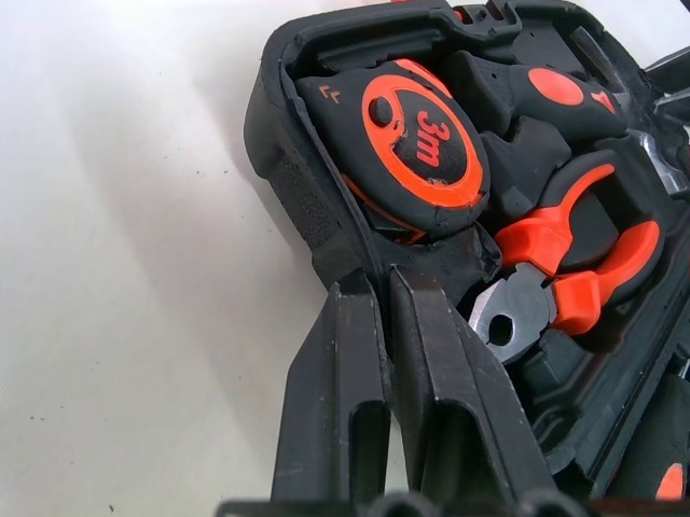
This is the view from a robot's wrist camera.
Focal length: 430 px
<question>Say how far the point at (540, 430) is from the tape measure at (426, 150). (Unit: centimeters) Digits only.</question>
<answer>8.5</answer>
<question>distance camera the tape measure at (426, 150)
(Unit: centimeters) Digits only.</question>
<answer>11.8</answer>
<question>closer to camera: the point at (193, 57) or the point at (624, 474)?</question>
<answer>point at (624, 474)</answer>
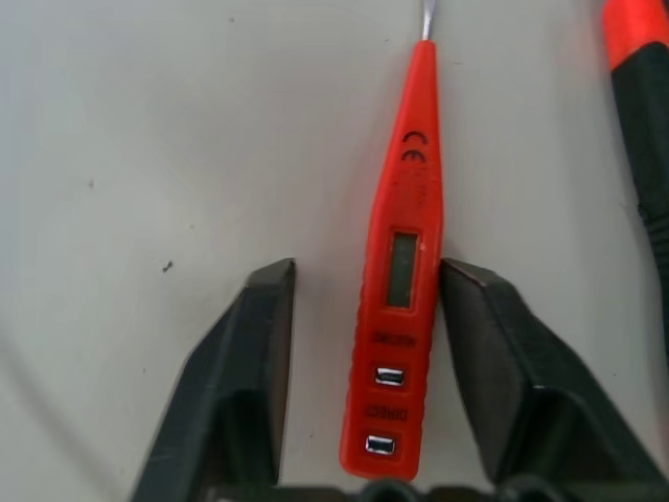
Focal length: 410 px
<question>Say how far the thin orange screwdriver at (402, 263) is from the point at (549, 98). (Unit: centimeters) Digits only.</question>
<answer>5.7</answer>
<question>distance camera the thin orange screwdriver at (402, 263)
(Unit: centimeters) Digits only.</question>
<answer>9.0</answer>
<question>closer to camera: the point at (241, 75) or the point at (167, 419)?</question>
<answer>point at (167, 419)</answer>
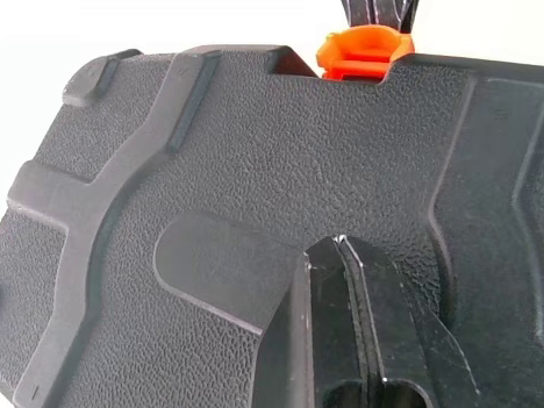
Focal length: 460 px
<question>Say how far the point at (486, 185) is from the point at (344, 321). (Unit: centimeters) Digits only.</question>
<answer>5.6</answer>
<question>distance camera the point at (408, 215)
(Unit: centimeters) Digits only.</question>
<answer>10.6</answer>
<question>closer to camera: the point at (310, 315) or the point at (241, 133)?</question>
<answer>point at (310, 315)</answer>
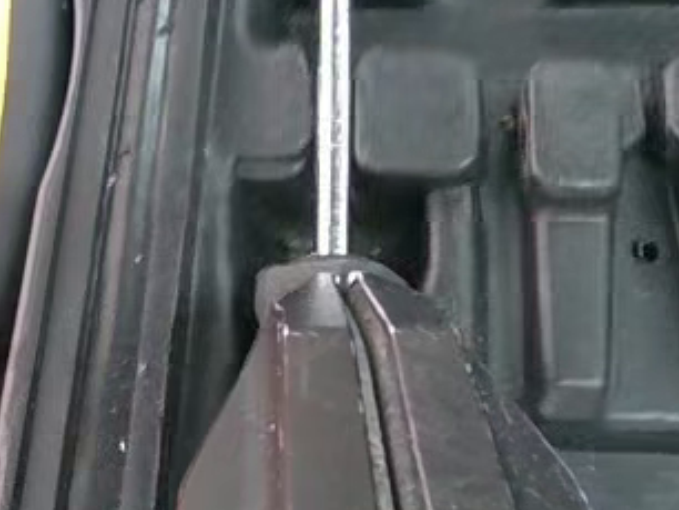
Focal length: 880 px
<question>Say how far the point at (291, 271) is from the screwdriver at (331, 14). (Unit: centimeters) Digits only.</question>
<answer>4.8</answer>
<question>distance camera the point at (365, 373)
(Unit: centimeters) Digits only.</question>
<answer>7.7</answer>
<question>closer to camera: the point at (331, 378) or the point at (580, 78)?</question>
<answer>point at (331, 378)</answer>
